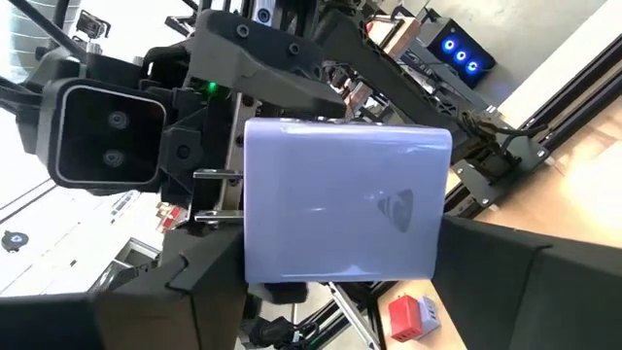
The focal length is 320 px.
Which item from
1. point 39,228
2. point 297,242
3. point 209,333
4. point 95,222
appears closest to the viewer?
point 209,333

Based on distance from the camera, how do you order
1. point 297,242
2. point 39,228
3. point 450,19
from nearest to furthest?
point 297,242, point 450,19, point 39,228

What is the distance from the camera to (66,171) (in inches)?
5.40

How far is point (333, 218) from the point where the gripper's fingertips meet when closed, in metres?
0.023

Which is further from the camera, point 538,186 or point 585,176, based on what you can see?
point 538,186

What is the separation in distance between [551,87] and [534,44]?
191.8cm

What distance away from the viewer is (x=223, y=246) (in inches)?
3.06

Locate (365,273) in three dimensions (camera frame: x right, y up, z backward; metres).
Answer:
(0.016, -0.029, -0.091)

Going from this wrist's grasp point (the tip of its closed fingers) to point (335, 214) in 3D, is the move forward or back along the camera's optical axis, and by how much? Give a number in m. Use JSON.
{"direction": "back", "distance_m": 0.022}

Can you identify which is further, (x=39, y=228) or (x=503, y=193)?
(x=39, y=228)

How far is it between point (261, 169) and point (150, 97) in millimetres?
106

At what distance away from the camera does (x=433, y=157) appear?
0.087 m

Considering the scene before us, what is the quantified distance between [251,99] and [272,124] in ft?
0.257

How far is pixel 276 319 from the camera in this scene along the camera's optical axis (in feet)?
2.512

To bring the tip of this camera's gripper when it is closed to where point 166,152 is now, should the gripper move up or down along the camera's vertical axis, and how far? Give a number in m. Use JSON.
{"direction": "up", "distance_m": 0.029}

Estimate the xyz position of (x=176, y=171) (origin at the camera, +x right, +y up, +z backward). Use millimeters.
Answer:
(-67, 1, -159)

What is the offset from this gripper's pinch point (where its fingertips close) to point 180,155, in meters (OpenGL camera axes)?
(-0.077, 0.028, -0.053)

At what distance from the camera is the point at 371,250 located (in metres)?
0.090

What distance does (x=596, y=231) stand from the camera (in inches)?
14.82

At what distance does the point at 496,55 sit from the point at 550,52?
1.634 feet

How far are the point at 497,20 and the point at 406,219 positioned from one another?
3.173 metres

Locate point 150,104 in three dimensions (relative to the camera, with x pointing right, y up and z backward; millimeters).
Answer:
(-80, 35, -157)

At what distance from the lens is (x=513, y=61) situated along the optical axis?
82.52 inches

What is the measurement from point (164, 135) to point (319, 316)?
2.400 feet

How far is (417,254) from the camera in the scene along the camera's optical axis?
0.091 meters

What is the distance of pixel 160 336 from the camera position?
0.049 m
